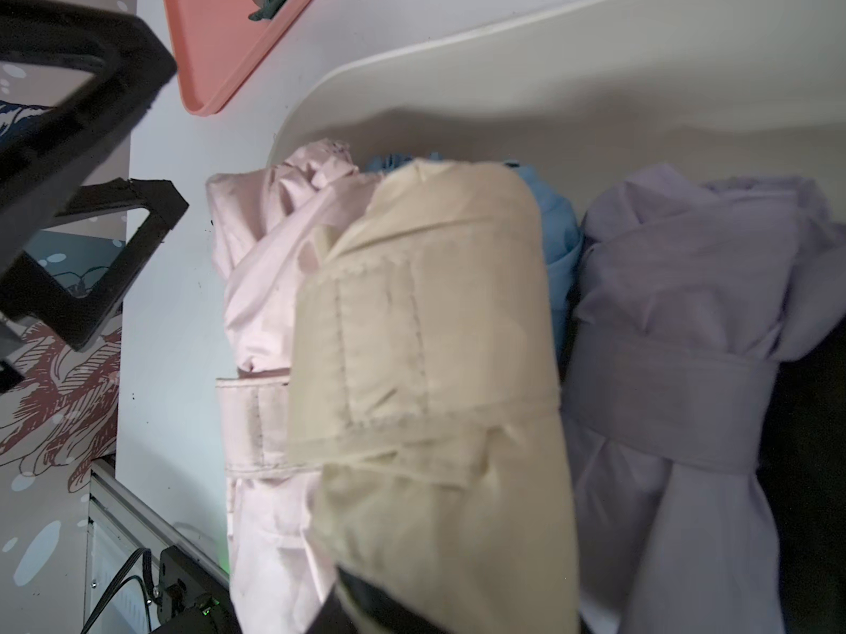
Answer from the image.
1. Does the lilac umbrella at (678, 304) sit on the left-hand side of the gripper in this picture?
no
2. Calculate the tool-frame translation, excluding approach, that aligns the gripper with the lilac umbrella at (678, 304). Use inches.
right by 2.5; up by 1.8
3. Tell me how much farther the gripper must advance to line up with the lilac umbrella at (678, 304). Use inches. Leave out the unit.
1.0
